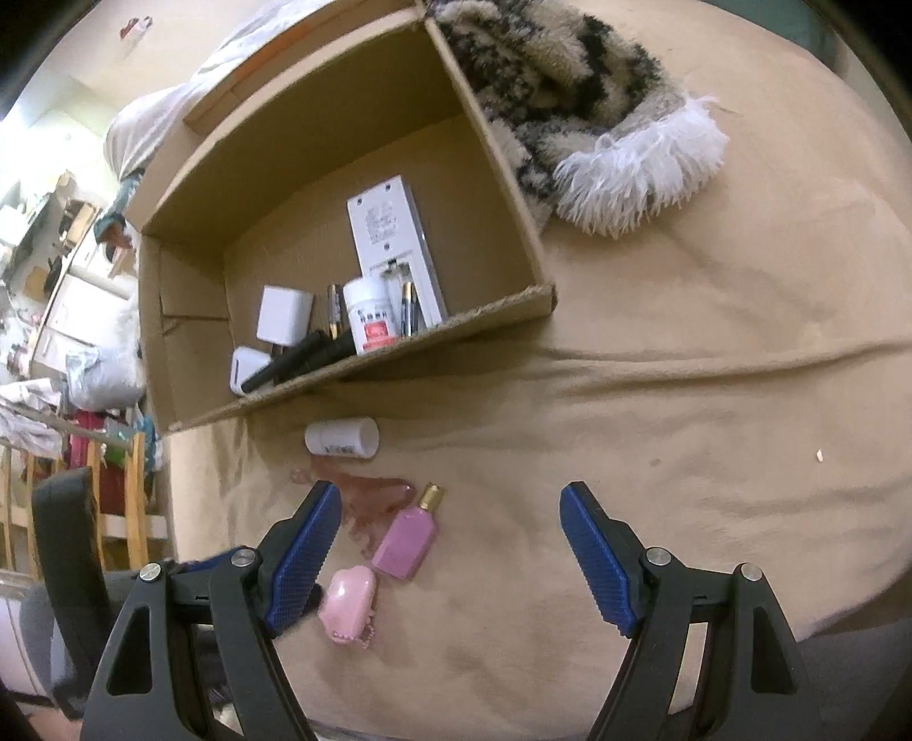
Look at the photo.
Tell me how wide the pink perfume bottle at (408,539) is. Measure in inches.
1.0
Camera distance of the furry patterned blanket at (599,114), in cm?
18.5
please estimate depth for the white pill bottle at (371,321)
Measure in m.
0.192
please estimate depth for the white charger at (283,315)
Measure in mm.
237
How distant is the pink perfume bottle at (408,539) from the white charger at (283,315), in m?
0.183
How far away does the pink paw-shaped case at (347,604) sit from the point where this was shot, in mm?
182
